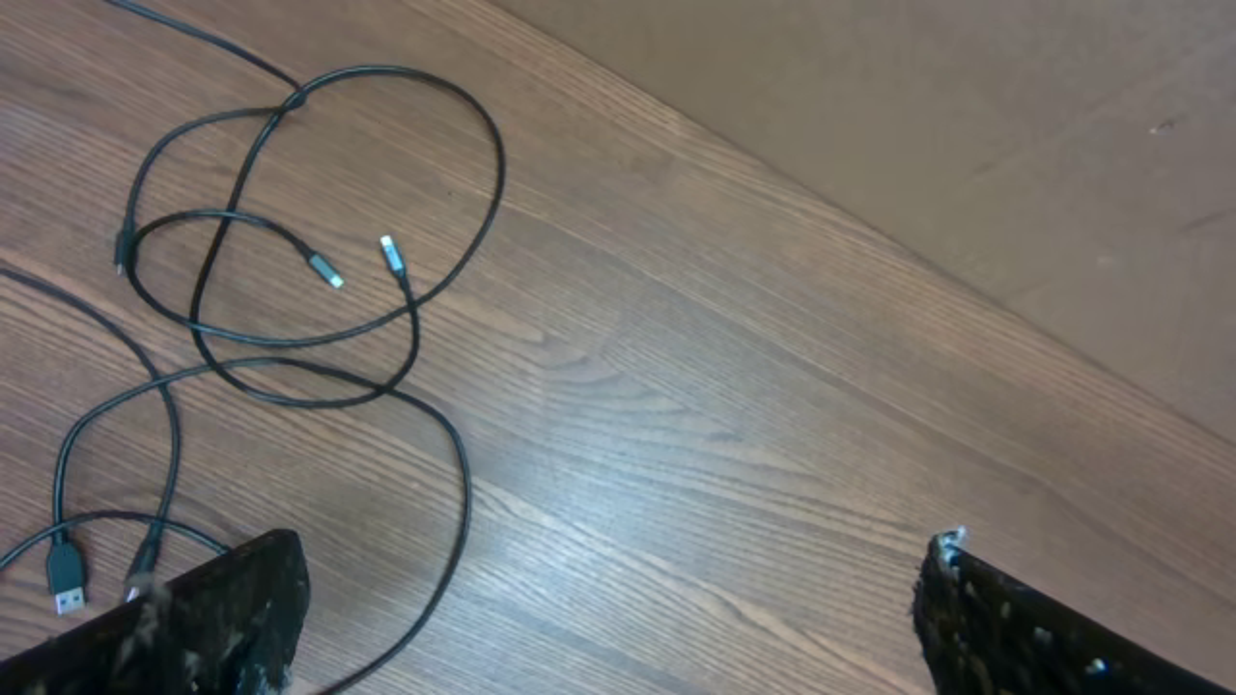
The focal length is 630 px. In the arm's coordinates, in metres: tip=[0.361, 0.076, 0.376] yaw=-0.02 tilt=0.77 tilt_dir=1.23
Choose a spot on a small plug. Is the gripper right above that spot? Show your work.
Small plug: pixel (66, 566)
Spot straight below the gripper: (457, 529)
Gap right in the picture ≈ -0.229 m
Gap up in the picture ≈ -0.025 m
Picture right, in the arm's axes = (cos(yaw), sin(yaw)) = (cos(-0.02), sin(-0.02)) = (1.000, -0.020)
Picture up, in the arm's axes = (-sin(yaw), cos(yaw)) = (0.020, 1.000)
Move = gap right × picture right + gap up × picture up = -0.229 × (1.000, -0.020) + (-0.025) × (0.020, 1.000) = (-0.230, -0.020) m
Target = tip + move = (0.361, 0.076) + (-0.230, -0.020) = (0.131, 0.056) m
Distance to move = √((-0.230)² + (-0.020)²) = 0.231 m
Lined up (within 0.02 m)? 0.231 ≥ 0.02, so no
